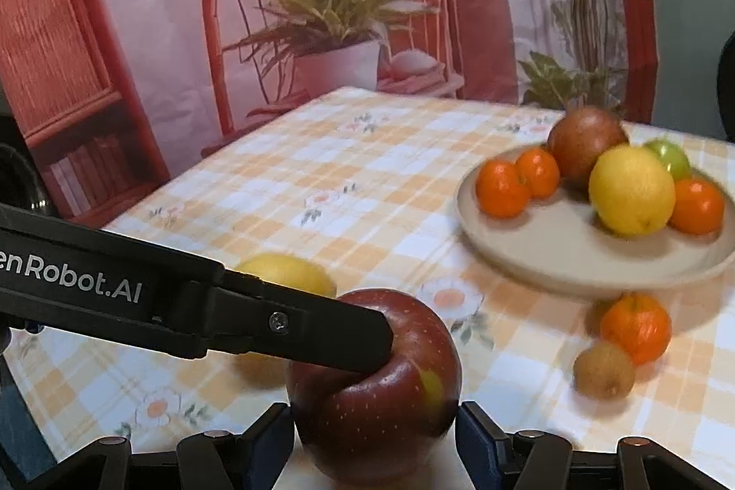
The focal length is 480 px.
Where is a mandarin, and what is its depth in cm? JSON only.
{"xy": [636, 327], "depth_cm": 19.5}
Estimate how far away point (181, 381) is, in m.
0.26
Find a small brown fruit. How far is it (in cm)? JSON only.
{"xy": [603, 370], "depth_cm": 18.6}
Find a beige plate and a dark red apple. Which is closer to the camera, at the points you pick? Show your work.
Beige plate: pixel (557, 247), depth ≈ 28.3 cm
Dark red apple: pixel (378, 395), depth ≈ 12.3 cm
Compare the depths: 12.3 < 28.3
Answer: dark red apple
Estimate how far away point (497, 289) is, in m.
0.27
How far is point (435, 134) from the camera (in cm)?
47.1
